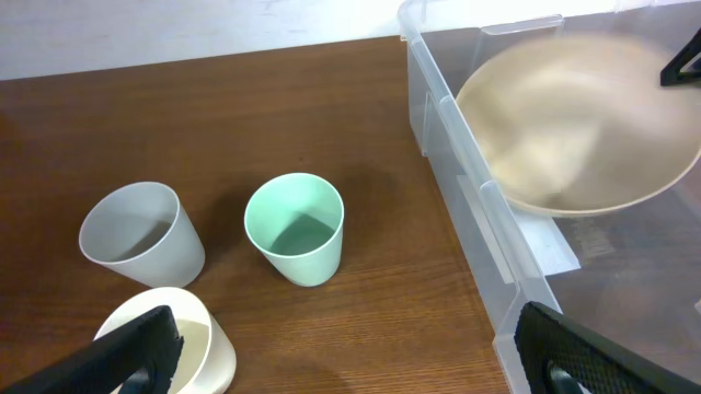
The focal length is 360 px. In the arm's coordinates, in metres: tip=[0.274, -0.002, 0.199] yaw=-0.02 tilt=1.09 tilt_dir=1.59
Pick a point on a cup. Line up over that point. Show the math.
Cup: at (137, 236)
Where the gripper would land: below the picture
Gap right in the picture ≈ -0.211 m
Gap up in the picture ≈ 0.134 m
Picture right, in the arm's axes = (cos(yaw), sin(yaw)) = (cos(-0.02), sin(-0.02)) = (1.000, -0.020)
Picture up, in the arm's axes = (-sin(yaw), cos(yaw)) = (0.020, 1.000)
Move = gap right × picture right + gap up × picture up = -0.211 × (1.000, -0.020) + 0.134 × (0.020, 1.000) = (-0.208, 0.138) m
New position = tip + move = (0.274, -0.002) + (-0.208, 0.138) = (0.066, 0.136) m
Distance to move = √((-0.208)² + 0.138²) = 0.250 m
Lined up to begin with (within 0.02 m)? 0.250 ≥ 0.02, so no
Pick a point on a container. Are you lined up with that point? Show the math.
Container: at (629, 291)
Where the gripper would land: below the picture
Gap right in the picture ≈ 0.225 m
Gap up in the picture ≈ 0.088 m
Picture right, in the arm's axes = (cos(yaw), sin(yaw)) = (cos(-0.02), sin(-0.02)) = (1.000, -0.020)
Picture up, in the arm's axes = (-sin(yaw), cos(yaw)) = (0.020, 1.000)
Move = gap right × picture right + gap up × picture up = 0.225 × (1.000, -0.020) + 0.088 × (0.020, 1.000) = (0.227, 0.083) m
New position = tip + move = (0.274, -0.002) + (0.227, 0.083) = (0.501, 0.081) m
Distance to move = √(0.227² + 0.083²) = 0.242 m
Lined up (within 0.02 m)? 0.242 ≥ 0.02, so no
